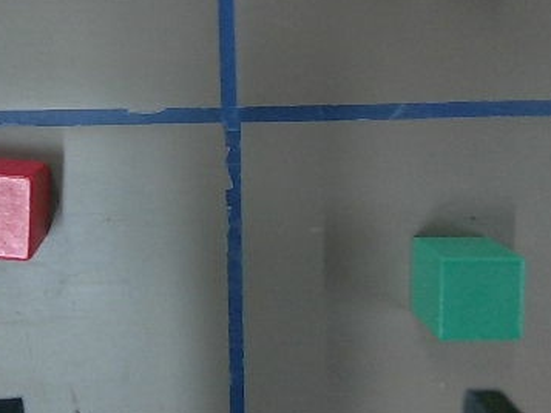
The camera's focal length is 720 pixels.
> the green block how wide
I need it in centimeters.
approximately 6.4 centimeters
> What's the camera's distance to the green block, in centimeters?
approximately 40.6 centimeters
